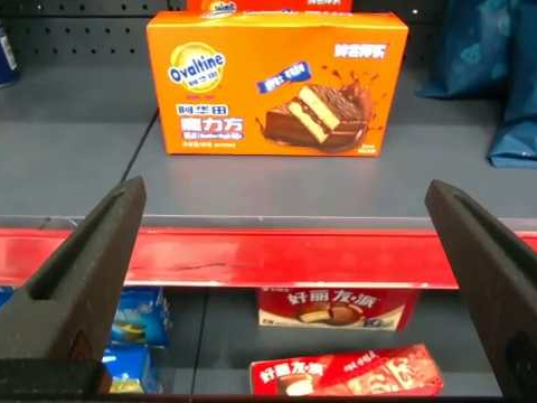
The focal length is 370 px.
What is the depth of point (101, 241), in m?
0.092
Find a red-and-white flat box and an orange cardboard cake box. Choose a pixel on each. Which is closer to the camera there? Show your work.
Red-and-white flat box: pixel (337, 308), depth ≈ 65.4 cm
Orange cardboard cake box: pixel (275, 83), depth ≈ 28.7 cm
Compare the depths: 28.7 < 65.4
Closer: orange cardboard cake box
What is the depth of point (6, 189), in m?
0.284
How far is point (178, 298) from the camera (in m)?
0.729
